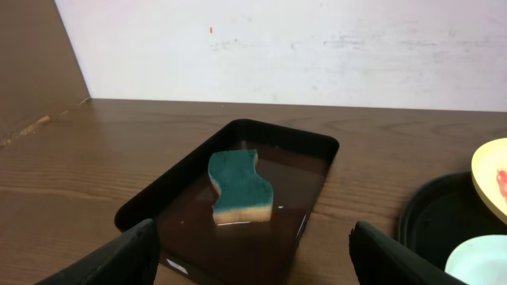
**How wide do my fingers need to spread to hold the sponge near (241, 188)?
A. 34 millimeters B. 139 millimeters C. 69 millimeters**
C

